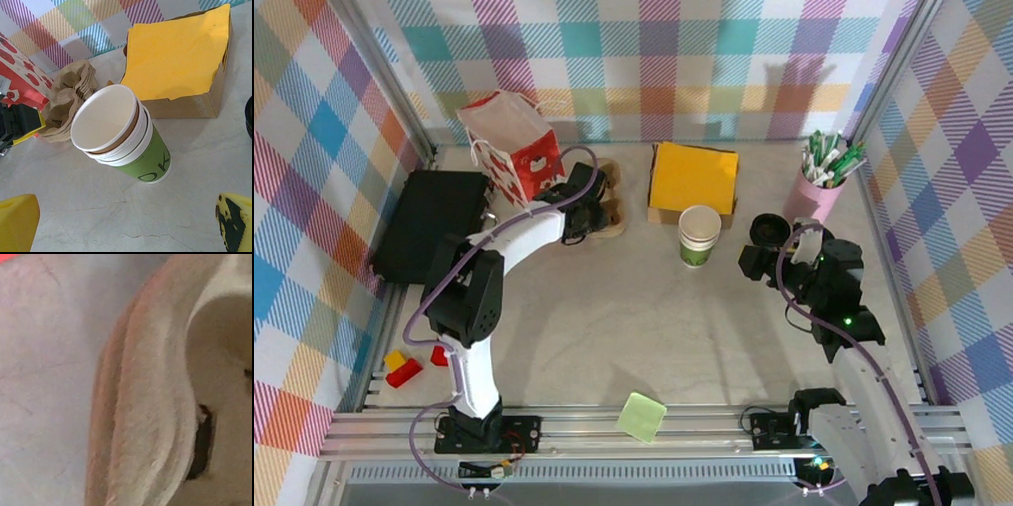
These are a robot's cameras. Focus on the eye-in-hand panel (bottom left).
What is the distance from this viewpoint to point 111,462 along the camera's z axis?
0.091 metres

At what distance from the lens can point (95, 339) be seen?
0.548ft

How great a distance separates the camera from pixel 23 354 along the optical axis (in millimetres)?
164

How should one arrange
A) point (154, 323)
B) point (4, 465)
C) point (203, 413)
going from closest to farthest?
1. point (154, 323)
2. point (203, 413)
3. point (4, 465)

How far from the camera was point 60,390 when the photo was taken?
0.163 m

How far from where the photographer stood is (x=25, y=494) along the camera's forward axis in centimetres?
15.7

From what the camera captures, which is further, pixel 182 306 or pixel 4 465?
pixel 4 465

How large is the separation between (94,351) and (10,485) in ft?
0.175

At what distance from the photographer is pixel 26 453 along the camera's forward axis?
0.159m

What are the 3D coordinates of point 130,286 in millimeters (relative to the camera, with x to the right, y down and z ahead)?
(2, -33, 171)

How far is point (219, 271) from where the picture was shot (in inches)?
3.85

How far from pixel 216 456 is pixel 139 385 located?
5.1 cm

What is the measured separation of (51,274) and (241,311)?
0.259ft

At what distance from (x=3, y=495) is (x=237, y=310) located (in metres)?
0.097

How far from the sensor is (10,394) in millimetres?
162

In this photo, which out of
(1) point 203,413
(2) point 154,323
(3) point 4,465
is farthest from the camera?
(3) point 4,465

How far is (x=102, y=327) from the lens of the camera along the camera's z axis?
0.551 feet

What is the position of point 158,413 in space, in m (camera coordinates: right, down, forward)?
(0.007, 0.007, 0.092)

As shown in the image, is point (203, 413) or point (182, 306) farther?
point (203, 413)

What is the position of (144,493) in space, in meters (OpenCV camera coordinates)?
(0.004, 0.022, 0.088)

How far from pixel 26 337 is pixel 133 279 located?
0.043 metres

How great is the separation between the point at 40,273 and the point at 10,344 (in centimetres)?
2.7

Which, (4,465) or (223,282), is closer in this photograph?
(223,282)
